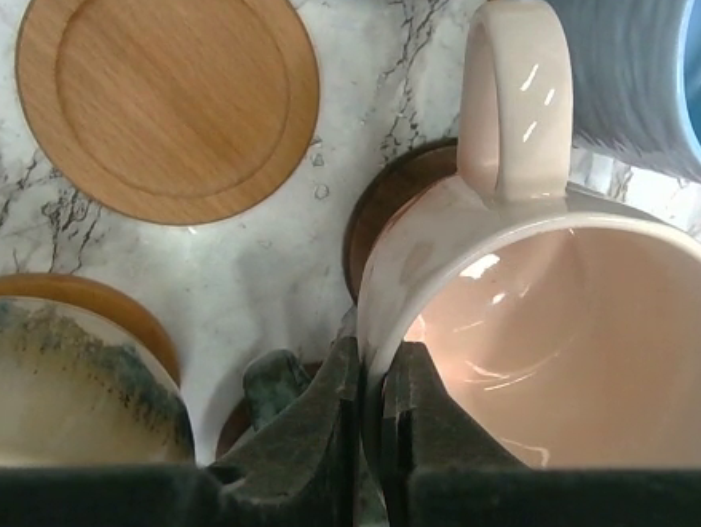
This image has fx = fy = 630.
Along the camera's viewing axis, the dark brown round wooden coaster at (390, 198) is 23.4 centimeters out.
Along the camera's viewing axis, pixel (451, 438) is 8.5 centimeters out.
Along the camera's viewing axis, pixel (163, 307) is 24.0 centimeters out.
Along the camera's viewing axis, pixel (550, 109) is 11.6 centimeters out.
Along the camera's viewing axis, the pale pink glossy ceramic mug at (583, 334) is 18.7 centimeters out.
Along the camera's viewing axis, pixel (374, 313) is 13.5 centimeters out.
